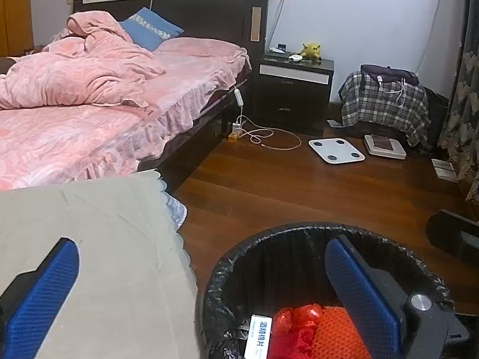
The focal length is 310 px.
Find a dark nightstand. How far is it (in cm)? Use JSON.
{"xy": [292, 93], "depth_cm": 188.9}
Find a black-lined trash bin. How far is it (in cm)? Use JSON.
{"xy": [275, 269], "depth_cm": 44.0}
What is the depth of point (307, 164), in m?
1.64
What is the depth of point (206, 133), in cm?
158.8
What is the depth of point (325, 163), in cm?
164.2
